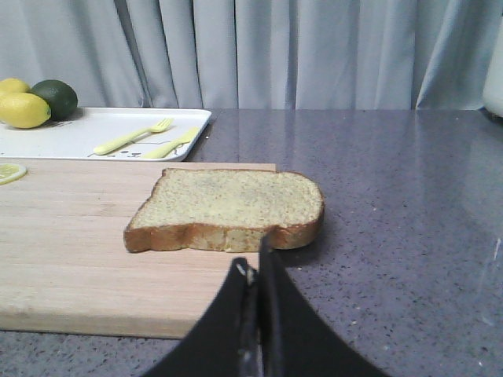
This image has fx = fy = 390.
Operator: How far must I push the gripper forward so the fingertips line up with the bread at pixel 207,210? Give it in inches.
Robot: 6.6 in
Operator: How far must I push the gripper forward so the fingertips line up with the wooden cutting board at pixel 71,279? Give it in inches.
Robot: 4.2 in
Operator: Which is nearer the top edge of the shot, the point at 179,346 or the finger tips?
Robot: the finger tips
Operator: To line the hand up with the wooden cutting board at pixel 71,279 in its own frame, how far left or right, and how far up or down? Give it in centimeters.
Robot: left 11.5 cm; down 7.3 cm
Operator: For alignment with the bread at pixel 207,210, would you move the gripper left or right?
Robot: left
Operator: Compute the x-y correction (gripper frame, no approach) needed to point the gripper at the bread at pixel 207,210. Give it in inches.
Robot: left 1.4 in; down 2.1 in
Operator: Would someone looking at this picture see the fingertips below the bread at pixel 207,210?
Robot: yes
